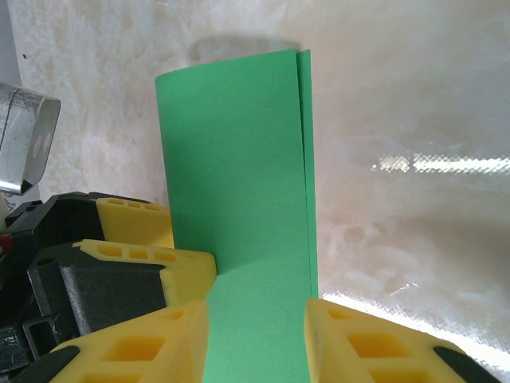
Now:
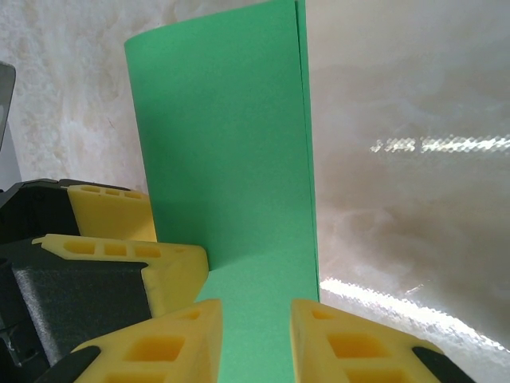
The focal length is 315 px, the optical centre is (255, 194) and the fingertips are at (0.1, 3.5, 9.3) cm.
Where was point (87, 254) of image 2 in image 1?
[116, 257]
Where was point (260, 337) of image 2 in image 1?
[259, 335]
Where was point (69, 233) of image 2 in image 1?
[100, 239]
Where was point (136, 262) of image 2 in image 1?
[155, 264]
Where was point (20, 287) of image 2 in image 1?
[64, 281]
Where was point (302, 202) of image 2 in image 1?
[299, 217]
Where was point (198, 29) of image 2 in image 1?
[216, 71]
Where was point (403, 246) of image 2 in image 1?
[388, 256]
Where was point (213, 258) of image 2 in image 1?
[221, 263]
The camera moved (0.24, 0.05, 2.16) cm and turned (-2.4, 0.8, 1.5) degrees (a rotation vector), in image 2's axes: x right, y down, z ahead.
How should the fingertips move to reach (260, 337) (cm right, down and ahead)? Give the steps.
Match in image 1: (259, 335)
Lens distortion: small
With the camera's turn undone = (259, 335) rotated by (2.4, -0.8, -1.5) degrees = (258, 319)
Shift in y = 319 - 337 = -18 px
Pixels from centre = 319 - 194 = 125 px
Depth = (focal length · move down - pixels from centre · move ahead) / shift = (315 · 0.05 - 125 · 2.16) / (-18) = (15.75 - 270) / (-18) = -254.25 / (-18) = 14.1 cm
Right of the camera = (x - centre x) · depth / focal length = (260 - 255) · 14.1 / 315 = 0.2 cm
Down from the camera = (y - centre y) · depth / focal length = (337 - 194) · 14.1 / 315 = 6.4 cm
Offset = (right, down, depth) - fingertips = (0.2, 6.4, 14.1) - (0.1, 3.5, 9.3) = (0.1, 2.9, 4.8) cm
Is that point where the fingertips would close? no
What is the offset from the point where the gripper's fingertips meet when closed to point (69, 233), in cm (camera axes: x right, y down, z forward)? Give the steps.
Match in image 1: (100, 239)
Lens distortion: small
With the camera's turn undone = (100, 239) rotated by (2.4, -0.8, -1.5) degrees = (96, 230)
Shift in x = 96 - 69 = 27 px
Pixels from centre = 96 - 255 = -159 px
Depth = (focal length · move right - pixels from centre · move ahead) / shift = (315 · 0.24 - (-159) · 2.16) / 27 = (75.6 - (-343.44)) / 27 = 419.04 / 27 = 15.5 cm
Right of the camera = (x - centre x) · depth / focal length = (69 - 255) · 15.5 / 315 = -9.2 cm
Down from the camera = (y - centre y) · depth / focal length = (233 - 194) · 15.5 / 315 = 1.9 cm
Offset = (right, down, depth) - fingertips = (-9.2, 1.9, 15.5) - (0.1, 3.5, 9.3) = (-9.3, -1.6, 6.2) cm
Is that point where the fingertips would close? no
